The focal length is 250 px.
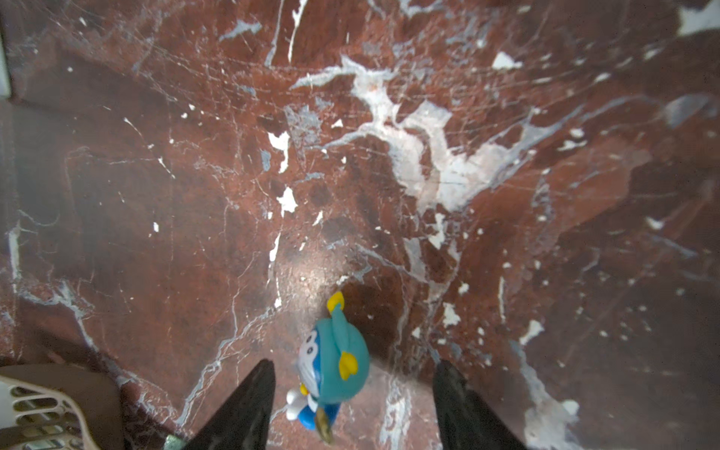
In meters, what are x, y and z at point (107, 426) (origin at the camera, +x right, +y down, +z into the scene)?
(-0.149, 0.115, 0.155)

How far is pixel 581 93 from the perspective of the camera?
0.081 m

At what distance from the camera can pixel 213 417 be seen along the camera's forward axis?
0.219 ft

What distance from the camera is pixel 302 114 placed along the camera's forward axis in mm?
108

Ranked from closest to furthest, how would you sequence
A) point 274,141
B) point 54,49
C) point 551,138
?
point 551,138 → point 274,141 → point 54,49

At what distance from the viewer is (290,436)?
0.431ft

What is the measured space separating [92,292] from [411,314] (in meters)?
0.200

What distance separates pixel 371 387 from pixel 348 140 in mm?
102

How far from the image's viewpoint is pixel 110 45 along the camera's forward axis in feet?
0.434

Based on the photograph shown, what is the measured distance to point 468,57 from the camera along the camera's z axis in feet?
0.289

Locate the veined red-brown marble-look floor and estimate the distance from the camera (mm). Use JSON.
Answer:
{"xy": [174, 176], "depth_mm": 131}

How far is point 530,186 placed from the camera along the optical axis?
0.088 m

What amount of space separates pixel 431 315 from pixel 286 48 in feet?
0.393

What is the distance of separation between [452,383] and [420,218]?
2.09 inches

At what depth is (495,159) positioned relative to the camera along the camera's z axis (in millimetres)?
90

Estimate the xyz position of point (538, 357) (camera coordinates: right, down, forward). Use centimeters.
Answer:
(7.0, 4.5, 9.4)

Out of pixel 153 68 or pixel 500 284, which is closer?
pixel 500 284

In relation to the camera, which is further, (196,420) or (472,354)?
(196,420)
